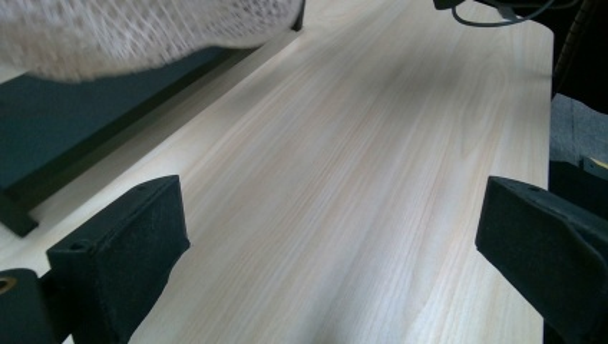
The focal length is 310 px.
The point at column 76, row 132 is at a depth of 7.6 in.
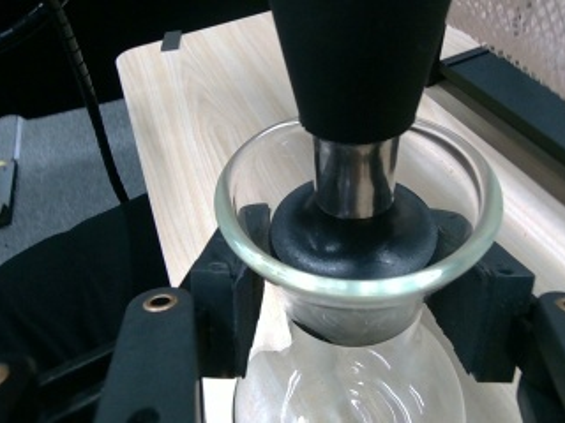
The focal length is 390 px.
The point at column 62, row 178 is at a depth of 52.1 in.
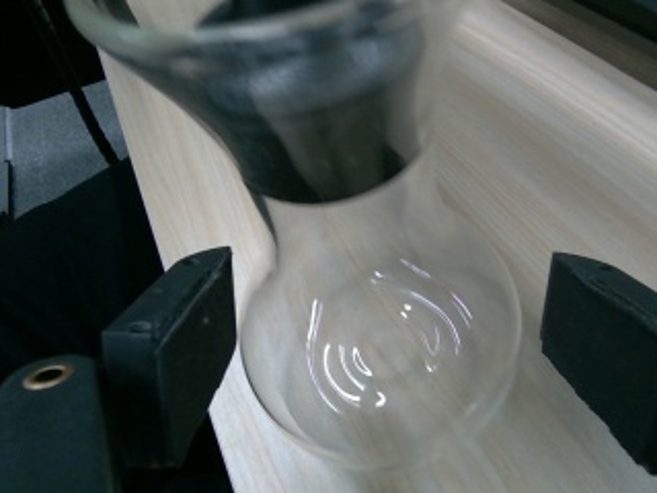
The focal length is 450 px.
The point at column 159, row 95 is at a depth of 11.8 in.
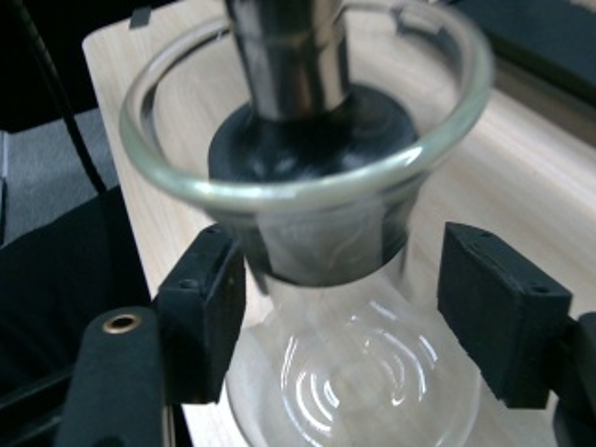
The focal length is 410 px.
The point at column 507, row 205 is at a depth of 8.4 in.
